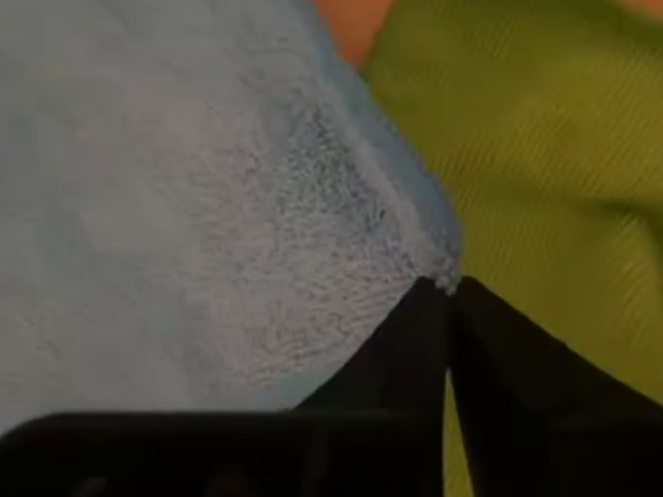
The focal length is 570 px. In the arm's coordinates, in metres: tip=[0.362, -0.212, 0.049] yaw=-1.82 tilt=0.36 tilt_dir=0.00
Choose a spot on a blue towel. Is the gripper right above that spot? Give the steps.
Blue towel: pixel (149, 220)
Going straight down, the gripper lands at: (457, 279)
Error right in the image ≈ -0.089 m
Error up in the image ≈ 0.017 m
Image right, in the arm's axes = (cos(yaw), sin(yaw)) = (cos(-1.82), sin(-1.82)) = (-0.247, -0.969)
Image up, in the arm's axes = (-sin(yaw), cos(yaw)) = (0.969, -0.247)
Move = error right × image right + error up × image up = -0.089 × (-0.247, -0.969) + 0.017 × (0.969, -0.247) = (0.038, 0.082) m
Target = tip + move = (0.362, -0.212) + (0.038, 0.082) = (0.400, -0.130) m
Distance to move = √(0.038² + 0.082²) = 0.090 m
Lined up (within 0.02 m)? 0.090 ≥ 0.02, so no
